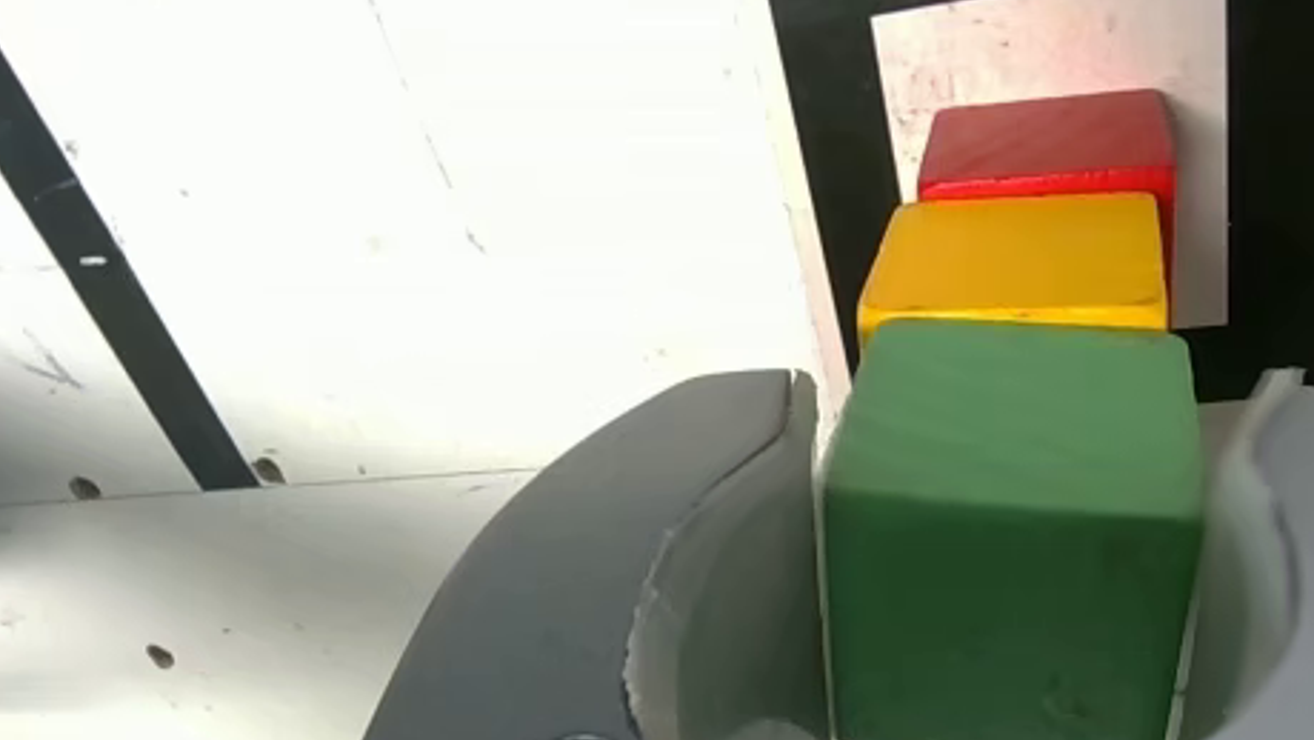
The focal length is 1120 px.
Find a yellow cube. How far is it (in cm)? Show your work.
Position in the image: (1035, 258)
Endpoints: (870, 274), (1161, 260)
Apparent span = sqrt((1161 - 870)^2 + (274 - 260)^2) = 291 px
Physical span ≈ 4.1 cm
Distance = focal length * physical span / apparent span = 1120 * 4.1 / 291 = 15.8 cm
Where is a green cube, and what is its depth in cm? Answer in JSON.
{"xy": [1018, 470], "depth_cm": 11.4}
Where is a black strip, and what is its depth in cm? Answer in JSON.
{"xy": [1, 135], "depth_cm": 25.4}
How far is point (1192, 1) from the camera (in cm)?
19.1
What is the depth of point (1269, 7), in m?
0.190
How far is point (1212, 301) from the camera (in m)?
0.222
